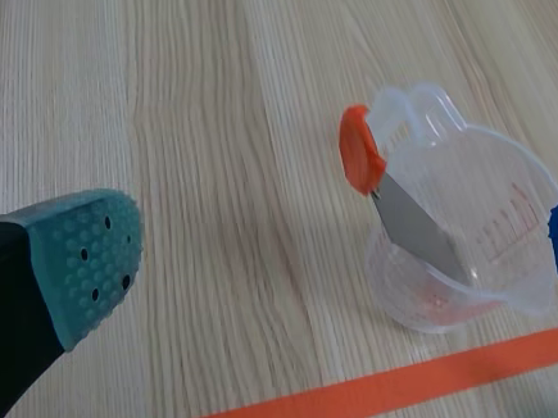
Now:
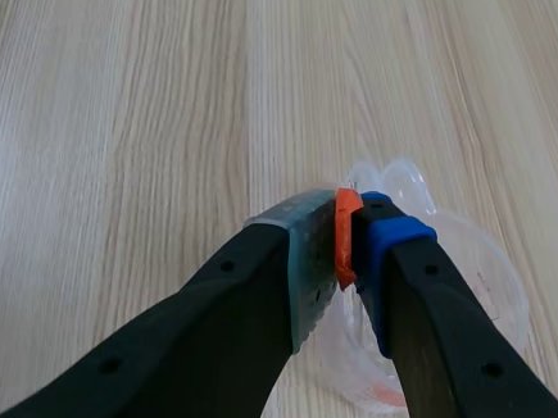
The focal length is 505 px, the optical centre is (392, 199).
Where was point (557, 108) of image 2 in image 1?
[552, 36]
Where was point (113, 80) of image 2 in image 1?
[117, 48]
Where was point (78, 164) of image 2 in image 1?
[99, 133]
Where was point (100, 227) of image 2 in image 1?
[133, 190]
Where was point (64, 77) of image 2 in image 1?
[68, 50]
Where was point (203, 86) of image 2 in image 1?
[207, 46]
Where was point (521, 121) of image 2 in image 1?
[520, 51]
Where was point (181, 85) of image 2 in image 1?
[185, 47]
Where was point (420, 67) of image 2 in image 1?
[415, 8]
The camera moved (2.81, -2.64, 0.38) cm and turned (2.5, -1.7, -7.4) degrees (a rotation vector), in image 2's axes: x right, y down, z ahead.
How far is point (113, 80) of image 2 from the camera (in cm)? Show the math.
In image 1: (117, 48)
Lens distortion: small
With the camera's turn undone = (117, 48) rotated by (-2.5, 1.7, 7.4) degrees = (159, 42)
Parallax in x = 159 − 113 = 46 px
Pixels from centre = 159 − 392 = -233 px
Depth = (focal length × move right − pixels from centre × move ahead) ÷ parallax = (505 × 2.81 − (-233) × 0.38) ÷ 46 = (1419.05 − (-88.54)) ÷ 46 = 1507.59 ÷ 46 = 32.8 cm
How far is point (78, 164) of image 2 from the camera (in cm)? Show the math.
In image 1: (99, 133)
Lens distortion: small
With the camera's turn undone = (99, 133) rotated by (-2.5, 1.7, 7.4) degrees = (130, 121)
Parallax in x = 130 − 78 = 52 px
Pixels from centre = 130 − 392 = -262 px
Depth = (focal length × move right − pixels from centre × move ahead) ÷ parallax = (505 × 2.81 − (-262) × 0.38) ÷ 52 = (1419.05 − (-99.56)) ÷ 52 = 1518.61 ÷ 52 = 29.2 cm
